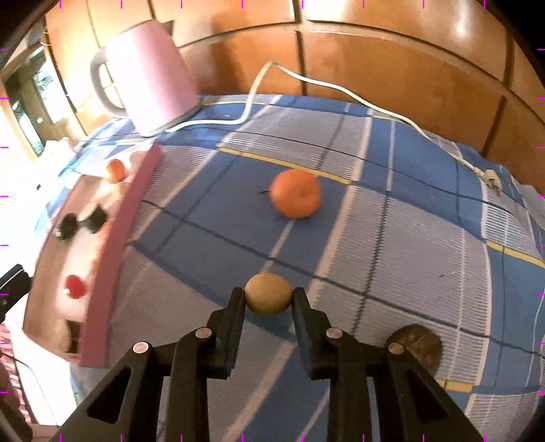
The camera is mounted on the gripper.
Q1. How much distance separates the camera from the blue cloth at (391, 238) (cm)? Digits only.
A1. 15.8

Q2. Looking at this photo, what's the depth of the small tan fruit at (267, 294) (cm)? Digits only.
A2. 10.9

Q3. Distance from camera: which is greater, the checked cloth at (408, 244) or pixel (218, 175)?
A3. pixel (218, 175)

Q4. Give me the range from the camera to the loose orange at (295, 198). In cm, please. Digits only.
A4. 15.8

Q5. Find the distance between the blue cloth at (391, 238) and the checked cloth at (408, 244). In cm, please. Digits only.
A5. 1.8

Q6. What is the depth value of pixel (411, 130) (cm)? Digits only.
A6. 21.3

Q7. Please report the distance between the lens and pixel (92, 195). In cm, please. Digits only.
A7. 25.3

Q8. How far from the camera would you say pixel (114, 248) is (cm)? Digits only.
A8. 15.9

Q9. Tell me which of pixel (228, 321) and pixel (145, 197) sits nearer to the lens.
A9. pixel (228, 321)

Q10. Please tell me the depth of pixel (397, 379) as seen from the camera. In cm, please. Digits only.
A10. 4.8

